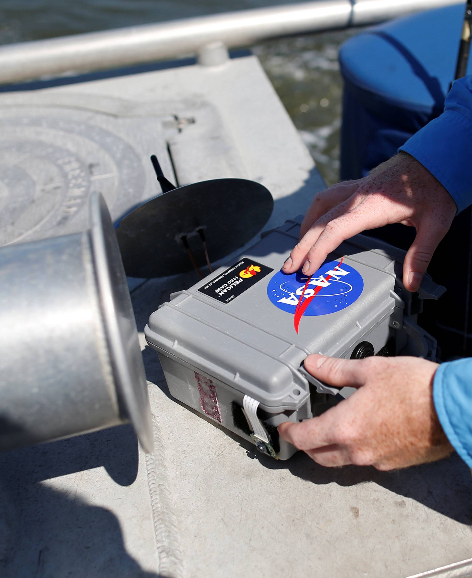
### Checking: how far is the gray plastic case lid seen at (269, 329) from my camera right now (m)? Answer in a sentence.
The distance between the lens and the gray plastic case lid seen at (269, 329) is 0.710 meters.

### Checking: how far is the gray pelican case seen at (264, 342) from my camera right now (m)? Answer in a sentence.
The distance between the lens and the gray pelican case seen at (264, 342) is 0.698 meters.

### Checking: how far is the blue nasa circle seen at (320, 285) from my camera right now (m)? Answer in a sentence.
The distance between the lens and the blue nasa circle seen at (320, 285) is 0.754 meters.

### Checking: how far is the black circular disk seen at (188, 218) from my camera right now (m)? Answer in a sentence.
The distance between the lens and the black circular disk seen at (188, 218) is 0.820 meters.

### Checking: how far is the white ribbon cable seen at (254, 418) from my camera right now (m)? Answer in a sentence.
The distance between the lens and the white ribbon cable seen at (254, 418) is 0.689 meters.

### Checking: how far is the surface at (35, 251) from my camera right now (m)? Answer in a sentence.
The distance between the lens and the surface at (35, 251) is 0.619 meters.

